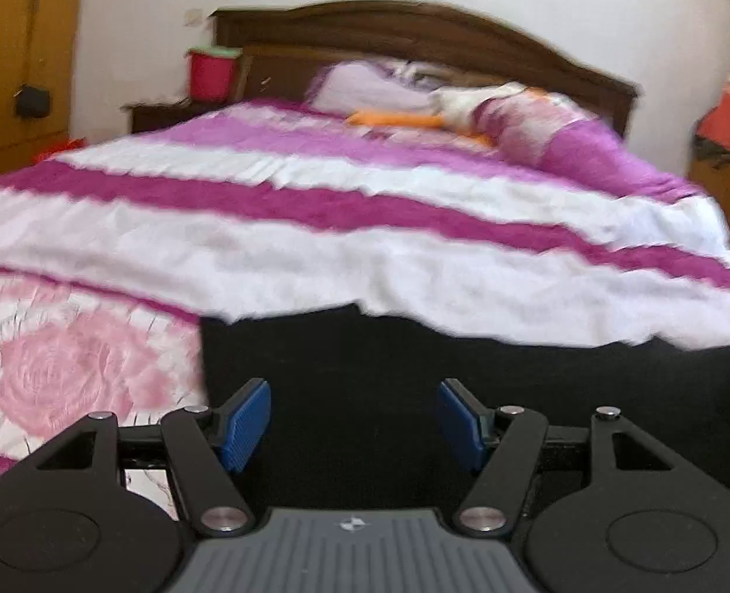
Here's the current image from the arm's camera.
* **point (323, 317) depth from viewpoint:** 284mm
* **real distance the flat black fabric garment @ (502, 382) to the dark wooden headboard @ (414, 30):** 1941mm
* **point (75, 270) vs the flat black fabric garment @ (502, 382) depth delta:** 50mm
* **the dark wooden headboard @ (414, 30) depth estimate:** 1724mm
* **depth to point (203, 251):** 350mm
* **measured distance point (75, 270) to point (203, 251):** 112mm
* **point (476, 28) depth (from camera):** 1699mm
